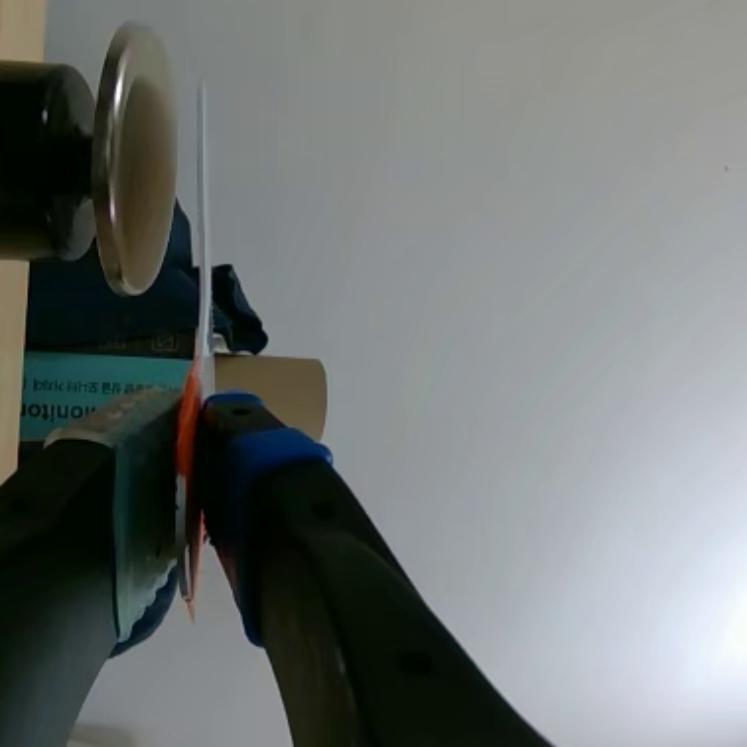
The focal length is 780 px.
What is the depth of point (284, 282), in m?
1.05
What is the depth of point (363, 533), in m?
0.09
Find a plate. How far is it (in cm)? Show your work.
Position in the image: (135, 156)
Endpoints: (135, 22), (135, 294)
Span in the image = 294 - 22 = 272 px
Real span ≈ 4.7 cm
Depth = focal length · real span / span in the image = 780 · 4.7 / 272 = 13.5 cm
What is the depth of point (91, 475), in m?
0.09
